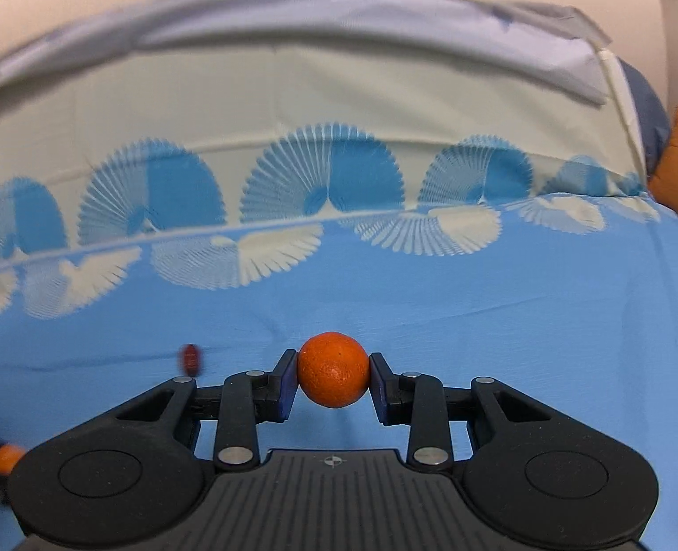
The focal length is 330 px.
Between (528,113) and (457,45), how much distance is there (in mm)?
205

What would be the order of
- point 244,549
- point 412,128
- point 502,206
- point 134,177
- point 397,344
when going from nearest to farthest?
point 244,549, point 397,344, point 134,177, point 412,128, point 502,206

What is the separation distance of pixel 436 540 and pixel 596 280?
470 mm

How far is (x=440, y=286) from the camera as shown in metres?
0.37

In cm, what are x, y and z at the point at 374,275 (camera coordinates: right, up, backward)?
(4.2, 0.0, -39.7)

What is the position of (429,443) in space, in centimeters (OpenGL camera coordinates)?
(1.9, -3.5, -6.1)

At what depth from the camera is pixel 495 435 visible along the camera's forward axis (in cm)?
6.0

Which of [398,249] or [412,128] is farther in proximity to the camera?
[412,128]

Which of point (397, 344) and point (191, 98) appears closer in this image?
point (397, 344)

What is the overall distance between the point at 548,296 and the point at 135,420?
0.41 m

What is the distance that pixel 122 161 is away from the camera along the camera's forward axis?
0.43 m

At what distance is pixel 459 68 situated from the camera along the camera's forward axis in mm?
487

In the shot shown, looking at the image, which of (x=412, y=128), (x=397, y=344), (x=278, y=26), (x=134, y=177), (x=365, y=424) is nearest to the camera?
(x=365, y=424)

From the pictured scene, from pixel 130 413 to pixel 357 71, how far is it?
54.6 cm

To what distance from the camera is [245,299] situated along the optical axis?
0.37m

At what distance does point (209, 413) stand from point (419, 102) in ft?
1.84

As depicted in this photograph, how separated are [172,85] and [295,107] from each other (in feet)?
0.67

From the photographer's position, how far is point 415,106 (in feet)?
1.64

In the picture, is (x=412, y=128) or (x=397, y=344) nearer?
(x=397, y=344)

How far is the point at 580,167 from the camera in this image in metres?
0.58

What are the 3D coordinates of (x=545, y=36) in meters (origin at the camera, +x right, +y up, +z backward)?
(0.458, 0.532, -0.480)

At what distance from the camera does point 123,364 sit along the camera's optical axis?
0.28 metres

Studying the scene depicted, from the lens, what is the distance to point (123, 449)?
0.05 metres
